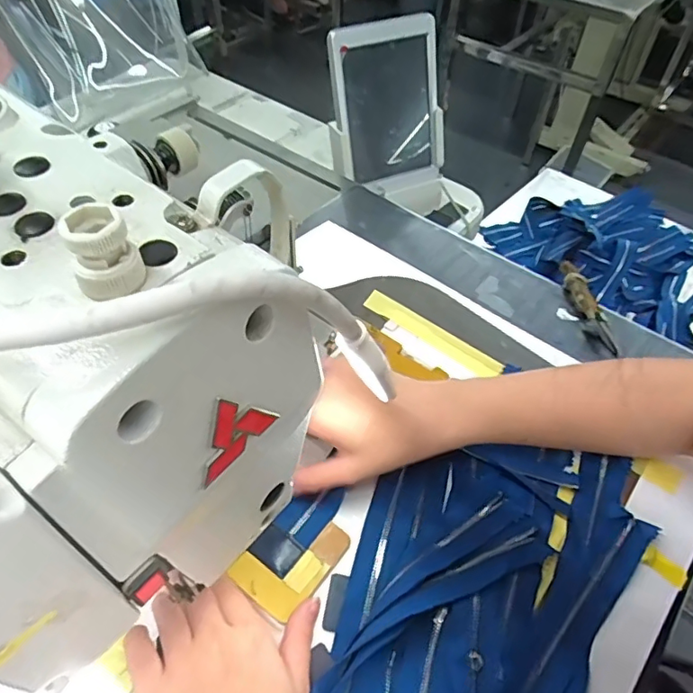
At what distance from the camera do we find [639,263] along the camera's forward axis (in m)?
0.932

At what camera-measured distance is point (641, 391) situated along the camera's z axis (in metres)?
0.368

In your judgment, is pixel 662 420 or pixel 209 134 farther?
pixel 209 134

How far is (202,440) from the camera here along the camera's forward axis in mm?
186

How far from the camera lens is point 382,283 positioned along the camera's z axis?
540 millimetres

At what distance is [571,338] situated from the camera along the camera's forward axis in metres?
0.513

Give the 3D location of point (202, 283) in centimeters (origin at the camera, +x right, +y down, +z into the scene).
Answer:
(-4.0, -1.8, 15.1)

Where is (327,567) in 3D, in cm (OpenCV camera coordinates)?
(-1.3, 14.7, 36.2)

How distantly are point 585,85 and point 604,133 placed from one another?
836 mm

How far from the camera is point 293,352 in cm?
20.6

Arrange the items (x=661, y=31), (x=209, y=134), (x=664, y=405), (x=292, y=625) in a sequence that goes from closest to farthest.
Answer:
1. (x=292, y=625)
2. (x=664, y=405)
3. (x=209, y=134)
4. (x=661, y=31)

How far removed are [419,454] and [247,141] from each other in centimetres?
53.2

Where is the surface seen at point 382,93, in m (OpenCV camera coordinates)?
(0.047, -0.335, 0.727)

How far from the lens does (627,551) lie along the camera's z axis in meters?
0.380

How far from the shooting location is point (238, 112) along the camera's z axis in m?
1.034

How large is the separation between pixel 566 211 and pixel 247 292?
1012mm

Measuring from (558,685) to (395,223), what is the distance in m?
0.449

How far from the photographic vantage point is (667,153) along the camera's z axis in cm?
237.8

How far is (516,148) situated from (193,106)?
1.966 metres

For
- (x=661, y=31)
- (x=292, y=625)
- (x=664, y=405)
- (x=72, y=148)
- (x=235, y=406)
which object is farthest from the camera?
(x=661, y=31)

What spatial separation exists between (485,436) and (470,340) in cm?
14.8

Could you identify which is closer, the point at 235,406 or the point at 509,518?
the point at 235,406
